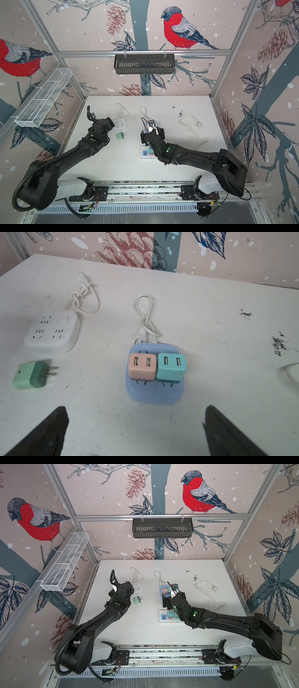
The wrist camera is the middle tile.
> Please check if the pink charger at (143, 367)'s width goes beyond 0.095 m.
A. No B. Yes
A
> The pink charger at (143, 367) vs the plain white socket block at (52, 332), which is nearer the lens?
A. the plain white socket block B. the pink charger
B
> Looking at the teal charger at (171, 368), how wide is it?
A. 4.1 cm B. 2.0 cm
A
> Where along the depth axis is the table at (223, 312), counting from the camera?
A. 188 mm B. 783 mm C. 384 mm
C
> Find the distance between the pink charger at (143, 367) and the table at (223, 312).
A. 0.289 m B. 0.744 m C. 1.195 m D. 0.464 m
A
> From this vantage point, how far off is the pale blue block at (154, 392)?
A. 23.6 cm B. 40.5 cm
A
